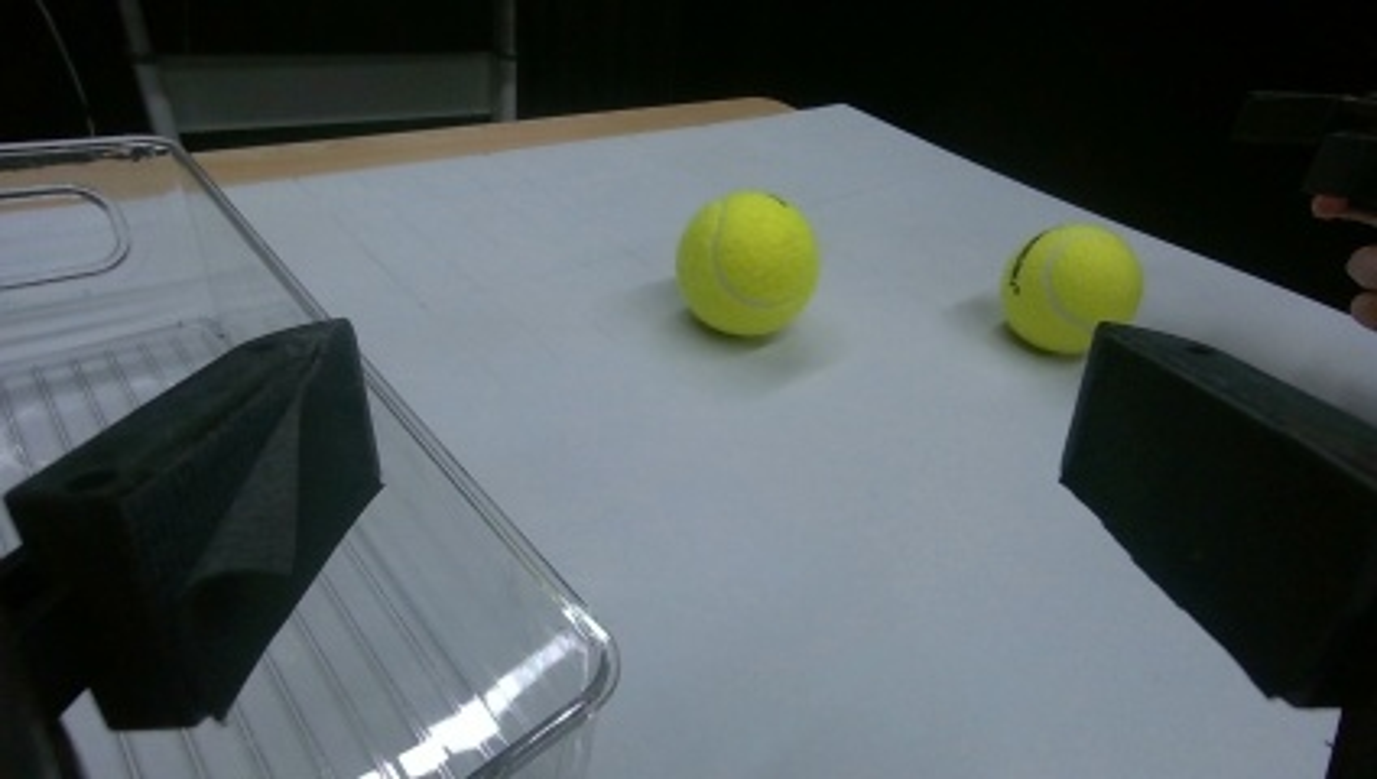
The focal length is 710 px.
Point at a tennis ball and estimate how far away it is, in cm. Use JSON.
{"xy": [748, 248], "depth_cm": 30.1}
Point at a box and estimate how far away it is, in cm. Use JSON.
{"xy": [436, 673], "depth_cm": 18.5}
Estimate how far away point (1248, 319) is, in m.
0.452
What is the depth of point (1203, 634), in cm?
24.1
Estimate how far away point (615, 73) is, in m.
2.122
